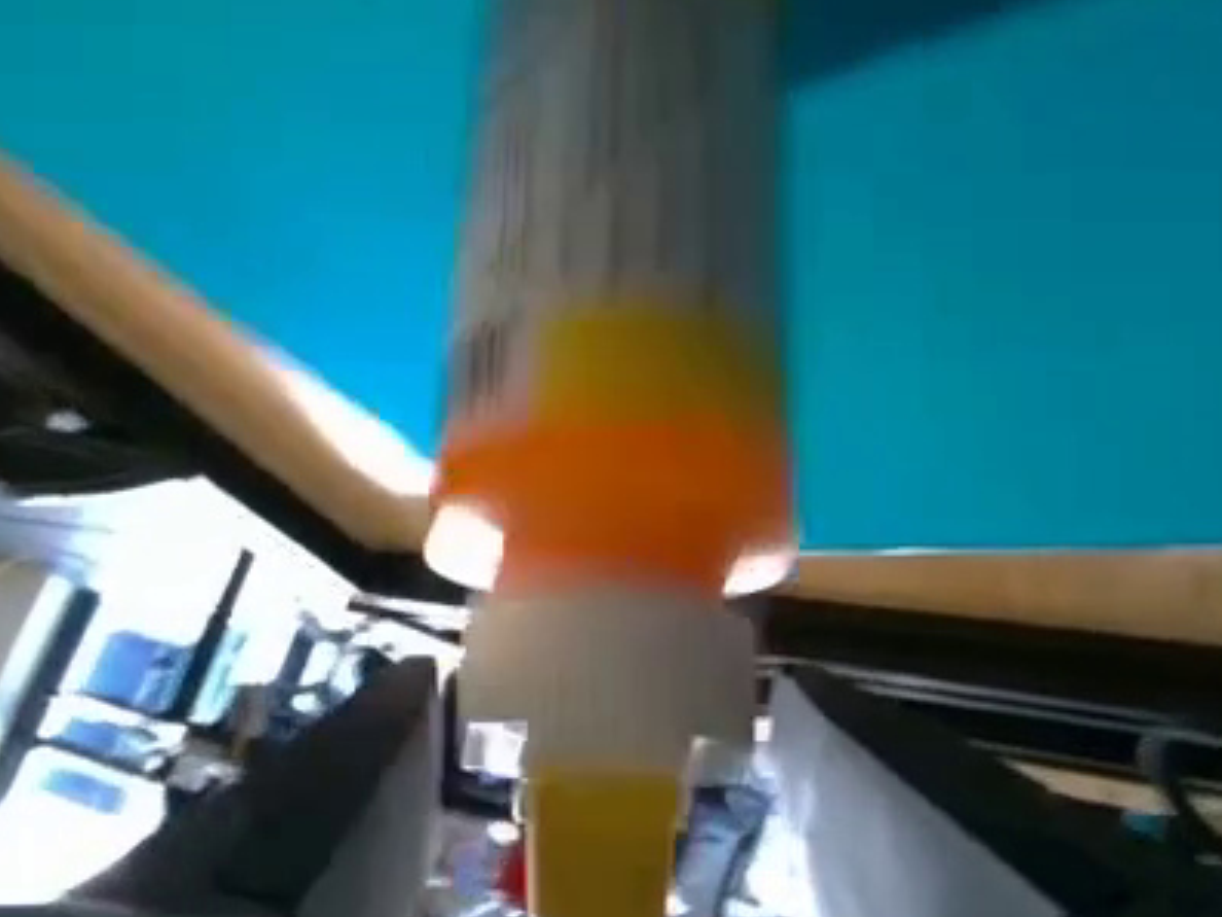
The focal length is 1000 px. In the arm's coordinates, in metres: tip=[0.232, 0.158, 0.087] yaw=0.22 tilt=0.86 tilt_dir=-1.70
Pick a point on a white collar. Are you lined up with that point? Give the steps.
White collar: at (606, 702)
Where the gripper would land if lowered vertically: (825, 162)
Gap right in the picture ≈ -0.002 m
Gap up in the picture ≈ 0.020 m, ignoring height (the point only appears below the landing spot because of the viewpoint)
Picture right, in the arm's axes = (cos(yaw), sin(yaw)) = (cos(0.22), sin(0.22)) = (0.976, 0.218)
Picture up, in the arm's axes = (-sin(yaw), cos(yaw)) = (-0.218, 0.976)
Move = gap right × picture right + gap up × picture up = -0.002 × (0.976, 0.218) + 0.020 × (-0.218, 0.976) = (-0.006, 0.019) m
Target = tip + move = (0.232, 0.158) + (-0.006, 0.019) = (0.226, 0.177) m
Length of the move = √((-0.006)² + 0.019²) = 0.01992 m
Lined up (within 0.02 m)? 0.01992 < 0.02, so yes
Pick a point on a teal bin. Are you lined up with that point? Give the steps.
Teal bin: at (1146, 257)
Where the gripper would land if lowered vertically: (825, 162)
Gap right in the picture ≈ 0.047 m
Gap up in the picture ≈ -0.005 m
Picture right, in the arm's axes = (cos(yaw), sin(yaw)) = (cos(0.22), sin(0.22)) = (0.976, 0.218)
Picture up, in the arm's axes = (-sin(yaw), cos(yaw)) = (-0.218, 0.976)
Move = gap right × picture right + gap up × picture up = 0.047 × (0.976, 0.218) + (-0.005) × (-0.218, 0.976) = (0.047, 0.005) m
Target = tip + move = (0.232, 0.158) + (0.047, 0.005) = (0.279, 0.163) m
Length of the move = √(0.047² + 0.005²) = 0.047 m
Lined up (within 0.02 m)? 0.047 ≥ 0.02, so no
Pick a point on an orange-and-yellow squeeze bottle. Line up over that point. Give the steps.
Orange-and-yellow squeeze bottle: at (606, 347)
Where the gripper would land if lowered vertically: (825, 162)
Gap right in the picture ≈ -0.013 m
Gap up in the picture ≈ 0.030 m, ignoring height (the point only appears below the landing spot because of the viewpoint)
Picture right, in the arm's axes = (cos(yaw), sin(yaw)) = (cos(0.22), sin(0.22)) = (0.976, 0.218)
Picture up, in the arm's axes = (-sin(yaw), cos(yaw)) = (-0.218, 0.976)
Move = gap right × picture right + gap up × picture up = -0.013 × (0.976, 0.218) + 0.030 × (-0.218, 0.976) = (-0.019, 0.026) m
Target = tip + move = (0.232, 0.158) + (-0.019, 0.026) = (0.213, 0.184) m
Length of the move = √((-0.019)² + 0.026²) = 0.032 m
Already lined up (within 0.02 m)? 0.032 ≥ 0.02, so no
